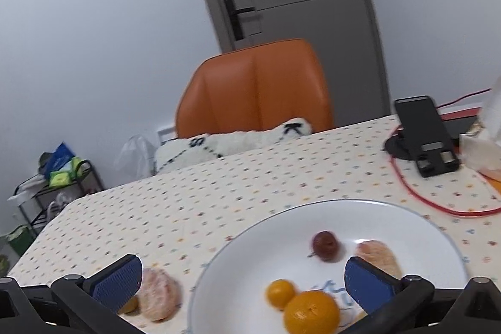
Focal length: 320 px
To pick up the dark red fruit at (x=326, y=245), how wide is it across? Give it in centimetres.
Probably around 3cm.
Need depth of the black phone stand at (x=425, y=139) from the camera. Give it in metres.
0.36m or so.
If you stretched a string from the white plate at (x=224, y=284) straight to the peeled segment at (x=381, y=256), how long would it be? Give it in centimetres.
Somewhere around 13cm.
